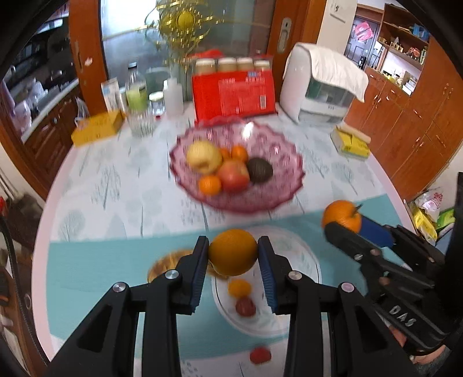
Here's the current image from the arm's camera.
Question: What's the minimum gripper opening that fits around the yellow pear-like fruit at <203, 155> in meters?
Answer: 0.071

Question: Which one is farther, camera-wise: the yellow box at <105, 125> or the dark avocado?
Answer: yellow box

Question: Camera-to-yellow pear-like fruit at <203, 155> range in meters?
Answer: 0.324

